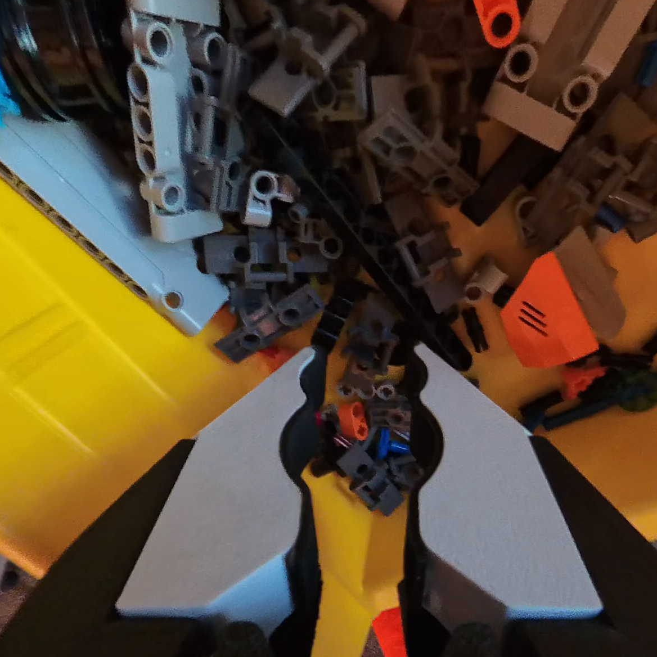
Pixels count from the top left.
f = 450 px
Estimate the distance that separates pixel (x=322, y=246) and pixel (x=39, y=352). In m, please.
0.081 meters
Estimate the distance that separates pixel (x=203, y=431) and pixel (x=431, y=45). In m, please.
0.106 meters
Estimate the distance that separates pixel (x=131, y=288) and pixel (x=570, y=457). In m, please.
0.157 meters
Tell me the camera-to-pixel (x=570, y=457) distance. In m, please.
0.152 meters
